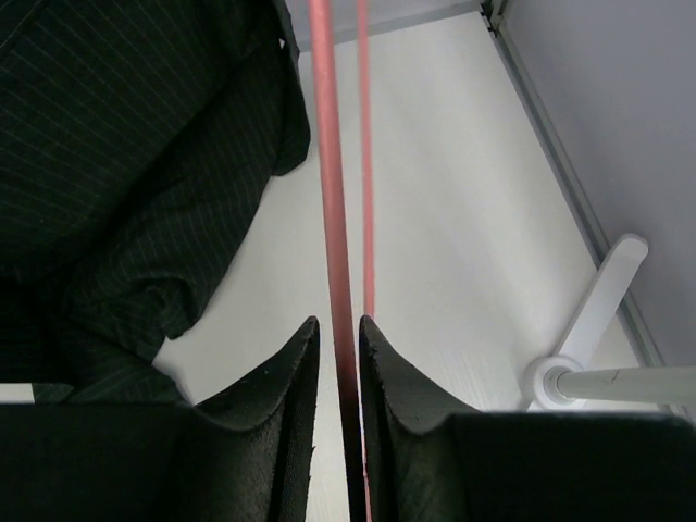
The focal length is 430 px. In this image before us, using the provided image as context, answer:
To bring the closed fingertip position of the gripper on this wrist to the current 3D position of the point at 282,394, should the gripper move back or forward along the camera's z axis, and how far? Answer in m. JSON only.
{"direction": "back", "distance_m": 0.068}

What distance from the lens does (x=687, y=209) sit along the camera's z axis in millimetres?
391

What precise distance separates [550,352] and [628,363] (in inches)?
3.18

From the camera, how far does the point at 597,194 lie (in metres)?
0.499

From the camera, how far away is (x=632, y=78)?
0.414 metres

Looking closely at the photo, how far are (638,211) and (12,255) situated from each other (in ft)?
2.037

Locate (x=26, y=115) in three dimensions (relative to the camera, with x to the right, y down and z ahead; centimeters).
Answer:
(-21.8, -10.1, 28.6)

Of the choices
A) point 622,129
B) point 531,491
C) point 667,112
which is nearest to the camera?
point 531,491

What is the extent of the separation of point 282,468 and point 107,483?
0.037 metres

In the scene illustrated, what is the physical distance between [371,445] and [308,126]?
16.78 inches

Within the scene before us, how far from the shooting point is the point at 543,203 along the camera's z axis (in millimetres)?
504

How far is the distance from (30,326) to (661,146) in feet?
2.131

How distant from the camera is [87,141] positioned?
0.341m

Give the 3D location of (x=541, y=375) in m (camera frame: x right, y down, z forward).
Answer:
(0.193, 0.111, 0.423)

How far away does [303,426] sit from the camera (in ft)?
0.307

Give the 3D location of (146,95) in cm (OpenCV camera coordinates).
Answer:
(-17.0, -14.3, 35.6)

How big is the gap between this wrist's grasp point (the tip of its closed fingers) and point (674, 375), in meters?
0.229

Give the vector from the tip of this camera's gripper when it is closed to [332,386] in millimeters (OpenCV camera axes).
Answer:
(-13, 110, 306)

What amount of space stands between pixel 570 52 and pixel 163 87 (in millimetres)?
447

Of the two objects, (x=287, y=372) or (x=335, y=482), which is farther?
(x=335, y=482)

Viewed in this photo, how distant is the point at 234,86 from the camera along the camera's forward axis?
48.4 cm

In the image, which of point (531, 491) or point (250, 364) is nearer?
point (531, 491)

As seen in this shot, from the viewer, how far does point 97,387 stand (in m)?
0.452

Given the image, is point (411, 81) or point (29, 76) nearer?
point (29, 76)

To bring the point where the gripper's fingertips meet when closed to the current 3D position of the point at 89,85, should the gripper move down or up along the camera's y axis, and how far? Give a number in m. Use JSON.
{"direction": "up", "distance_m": 0.151}

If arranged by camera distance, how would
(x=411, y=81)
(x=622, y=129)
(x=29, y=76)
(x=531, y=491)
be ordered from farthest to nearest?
(x=411, y=81) > (x=622, y=129) > (x=29, y=76) > (x=531, y=491)

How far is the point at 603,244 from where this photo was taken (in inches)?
19.17
